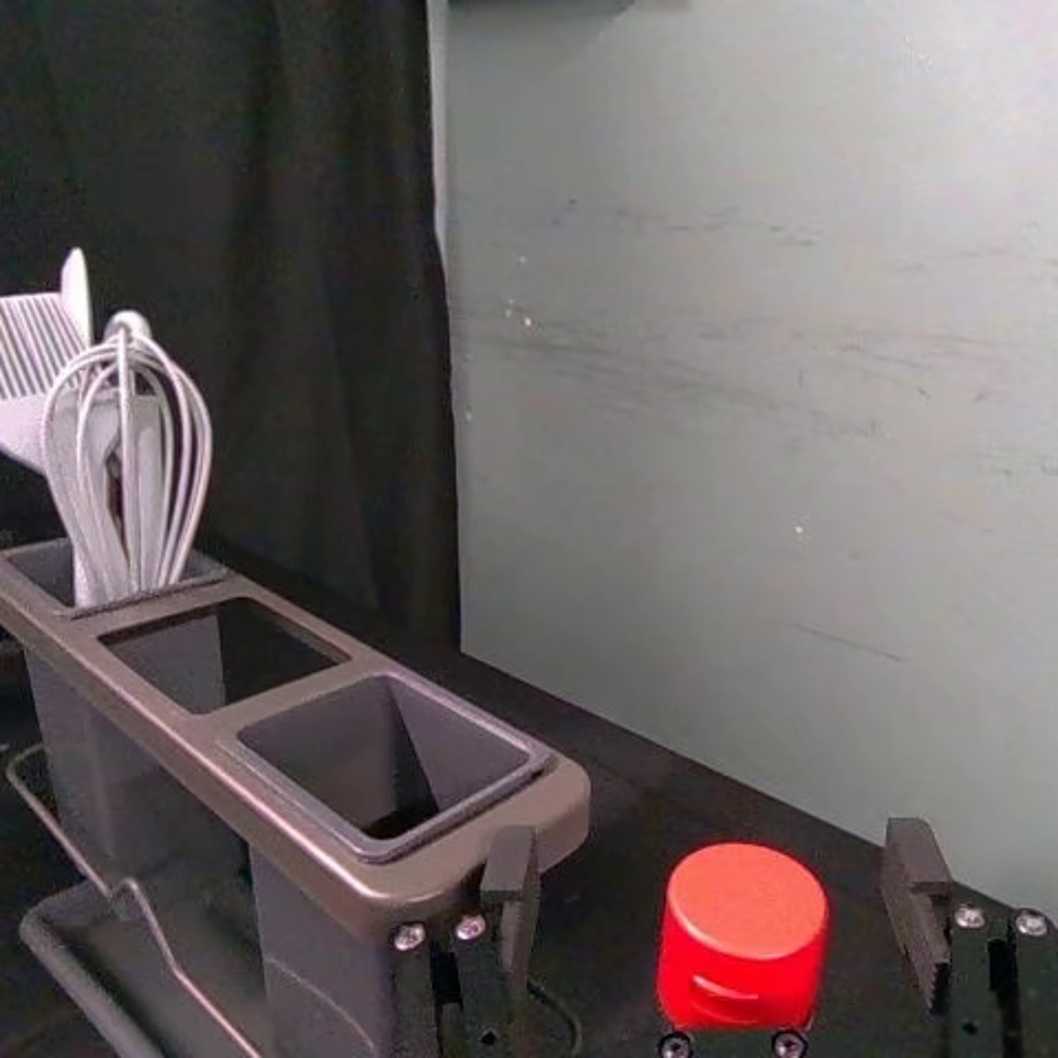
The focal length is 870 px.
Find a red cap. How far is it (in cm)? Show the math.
Position in the image: (746, 922)
Endpoints: (661, 936), (828, 944)
Span in pixels = √((828 − 661)² + (944 − 936)²) = 167 px
Real span ≈ 2.9 cm
Distance from the camera = focal length × real span ÷ span in pixels = 870 × 2.9 ÷ 167 = 15.1 cm
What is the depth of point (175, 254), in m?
0.805
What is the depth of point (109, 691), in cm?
22.5
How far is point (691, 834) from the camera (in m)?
0.442
